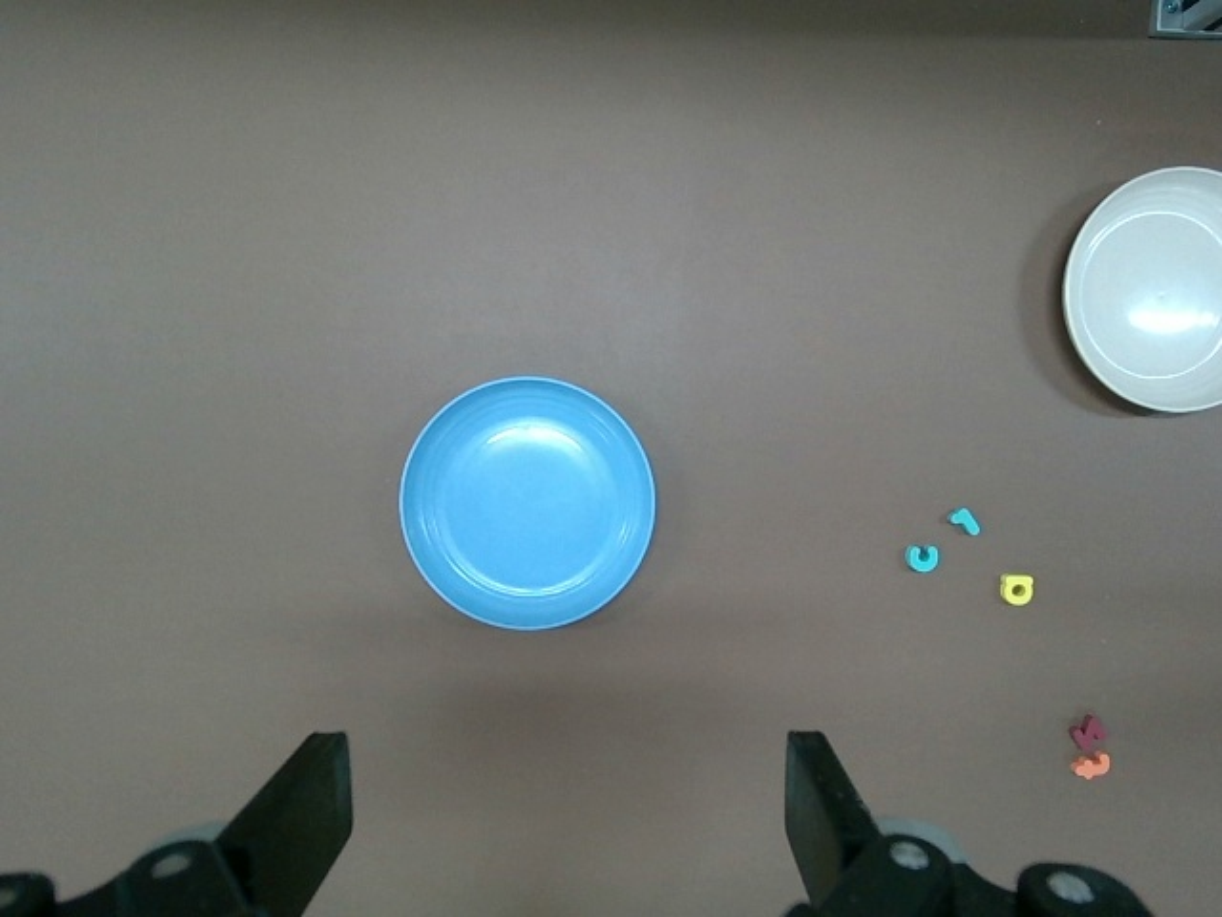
So how far away from us is the beige-white plate at (1150,287) in this picture (inches)?
Answer:
~24.3 in.
How much is the width of the blue plate at (526,503) (inches)?
Answer:
~7.8 in.
Tell me the distance from the viewpoint to the blue plate at (526,503). Report lengths in inches.
Answer:
~23.4 in.
